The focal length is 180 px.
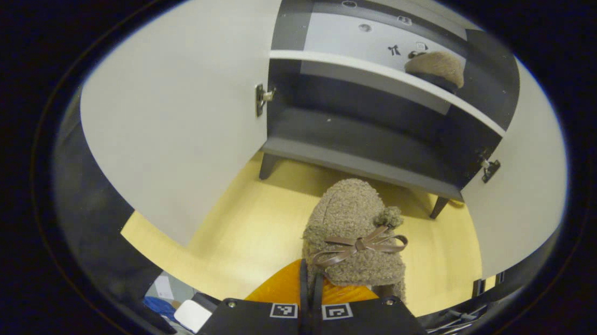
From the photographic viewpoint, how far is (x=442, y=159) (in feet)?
0.903

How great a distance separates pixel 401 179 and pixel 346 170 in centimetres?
8.5

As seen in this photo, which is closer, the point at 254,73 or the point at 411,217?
the point at 254,73

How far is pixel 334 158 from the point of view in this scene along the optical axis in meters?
0.239

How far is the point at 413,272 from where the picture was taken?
186 millimetres

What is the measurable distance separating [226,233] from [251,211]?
0.064 meters

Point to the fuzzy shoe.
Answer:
[353,234]

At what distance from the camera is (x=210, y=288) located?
16.3 cm

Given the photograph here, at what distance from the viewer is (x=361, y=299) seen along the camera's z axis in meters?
0.064

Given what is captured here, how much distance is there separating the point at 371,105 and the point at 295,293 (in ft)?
1.548

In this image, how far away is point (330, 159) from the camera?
9.28 inches

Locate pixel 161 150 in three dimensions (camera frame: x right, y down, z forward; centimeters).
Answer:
(-10.8, -1.7, 10.2)

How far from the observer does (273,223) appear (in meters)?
0.269

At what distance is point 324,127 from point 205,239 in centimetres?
31.2

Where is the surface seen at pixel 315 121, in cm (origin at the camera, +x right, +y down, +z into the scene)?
(3.5, -10.8, 33.5)

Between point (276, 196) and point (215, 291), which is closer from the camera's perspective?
point (215, 291)

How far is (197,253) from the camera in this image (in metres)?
0.206

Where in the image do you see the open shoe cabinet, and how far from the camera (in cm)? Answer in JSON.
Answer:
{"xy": [370, 144], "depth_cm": 28.5}
